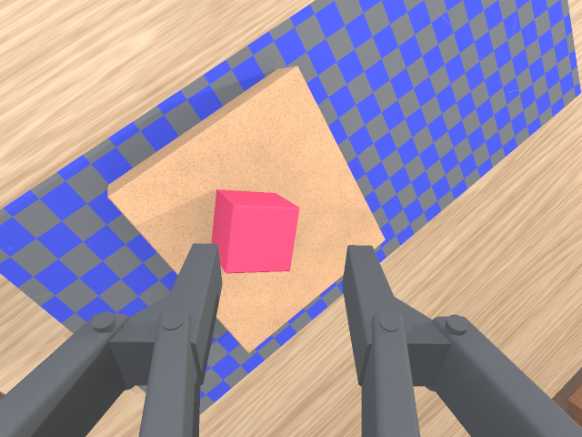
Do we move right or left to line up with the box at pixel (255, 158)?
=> left
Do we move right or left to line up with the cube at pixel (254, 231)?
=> left
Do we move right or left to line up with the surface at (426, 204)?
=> right
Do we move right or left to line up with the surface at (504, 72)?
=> right
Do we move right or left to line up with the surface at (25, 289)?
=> left
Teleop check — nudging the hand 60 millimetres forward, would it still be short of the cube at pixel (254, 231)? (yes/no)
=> Yes.
